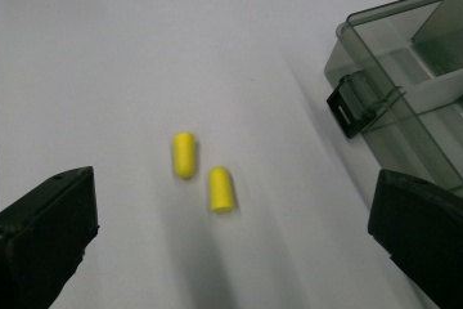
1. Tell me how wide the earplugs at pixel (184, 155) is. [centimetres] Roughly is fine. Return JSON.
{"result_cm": 1}
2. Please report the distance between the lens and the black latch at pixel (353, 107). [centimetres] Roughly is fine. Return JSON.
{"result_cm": 15}
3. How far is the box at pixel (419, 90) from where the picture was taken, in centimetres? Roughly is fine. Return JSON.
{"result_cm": 13}
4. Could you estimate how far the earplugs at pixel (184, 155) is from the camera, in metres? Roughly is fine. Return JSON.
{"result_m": 0.16}
